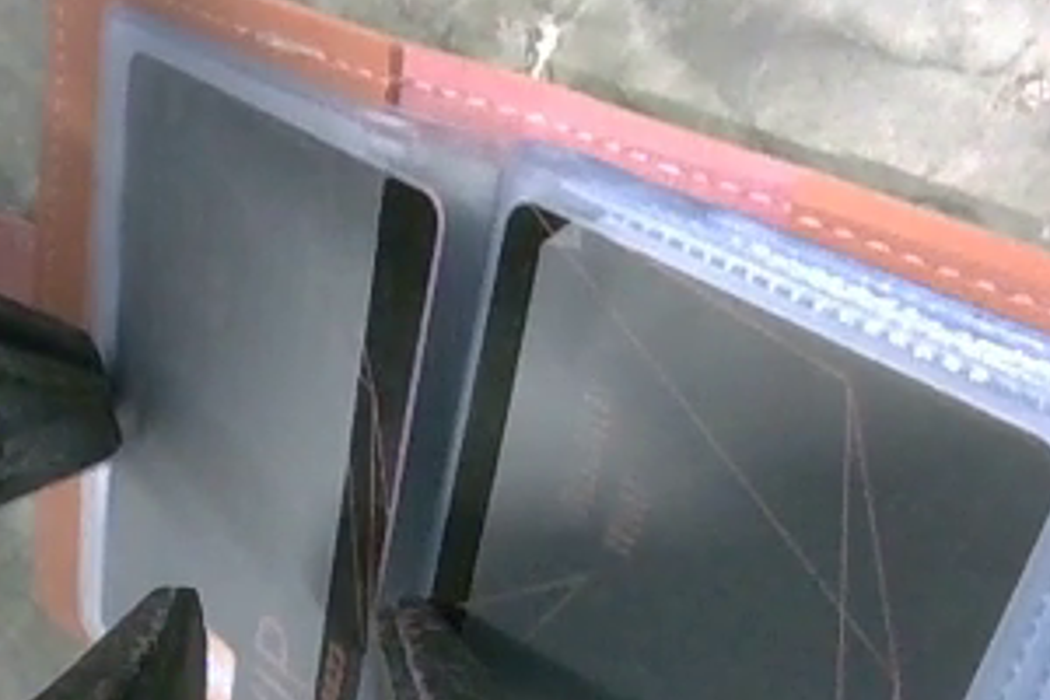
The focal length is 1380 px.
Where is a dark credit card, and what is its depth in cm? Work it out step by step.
Position in the image: (740, 547)
Opposite edges: (465, 443), (972, 674)
Size in pixels = √((972 − 465)² + (674 − 443)²) = 557 px
Actual size ≈ 5.1 cm
Depth = focal length × actual size / size in pixels = 1380 × 5.1 / 557 = 12.6 cm
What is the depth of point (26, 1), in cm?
18.3
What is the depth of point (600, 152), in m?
0.129
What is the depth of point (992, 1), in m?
0.105
